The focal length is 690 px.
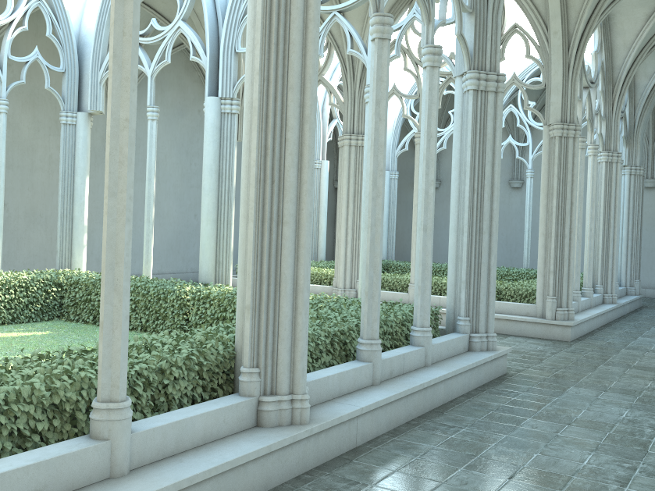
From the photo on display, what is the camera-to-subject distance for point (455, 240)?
953 cm

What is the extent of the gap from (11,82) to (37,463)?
621 inches

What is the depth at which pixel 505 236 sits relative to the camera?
26798 millimetres

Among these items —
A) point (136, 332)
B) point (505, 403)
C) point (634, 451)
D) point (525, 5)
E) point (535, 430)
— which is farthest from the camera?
point (525, 5)

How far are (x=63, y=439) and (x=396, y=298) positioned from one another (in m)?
11.1

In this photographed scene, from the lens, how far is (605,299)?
673 inches

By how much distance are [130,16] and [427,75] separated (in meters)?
4.59

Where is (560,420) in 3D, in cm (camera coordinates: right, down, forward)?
(242, 182, 730)

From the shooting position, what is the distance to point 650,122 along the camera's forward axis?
2373 cm

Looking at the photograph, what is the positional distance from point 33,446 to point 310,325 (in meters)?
3.26

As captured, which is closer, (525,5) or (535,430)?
(535,430)

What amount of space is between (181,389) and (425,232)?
3838 millimetres

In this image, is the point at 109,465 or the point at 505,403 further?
the point at 505,403

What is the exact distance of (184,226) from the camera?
2265 cm

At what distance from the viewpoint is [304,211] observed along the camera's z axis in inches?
213

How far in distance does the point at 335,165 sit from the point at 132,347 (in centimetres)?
2537

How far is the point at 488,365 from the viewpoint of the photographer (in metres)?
9.03

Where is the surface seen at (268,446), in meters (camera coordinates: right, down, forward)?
(-0.42, 1.42, 4.89)

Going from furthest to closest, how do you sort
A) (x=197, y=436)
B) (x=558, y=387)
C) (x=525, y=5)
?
1. (x=525, y=5)
2. (x=558, y=387)
3. (x=197, y=436)

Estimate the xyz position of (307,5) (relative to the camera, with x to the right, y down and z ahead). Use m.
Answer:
(-0.15, -1.88, 5.39)

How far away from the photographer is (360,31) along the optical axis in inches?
596

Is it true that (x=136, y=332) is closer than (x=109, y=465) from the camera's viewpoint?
No

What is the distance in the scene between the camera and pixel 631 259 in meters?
20.1
